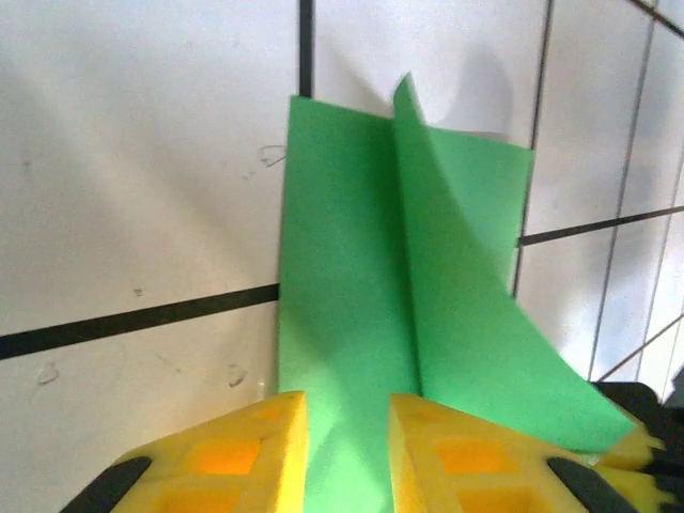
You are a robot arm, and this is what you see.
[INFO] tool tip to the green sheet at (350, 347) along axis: 2.1 cm.
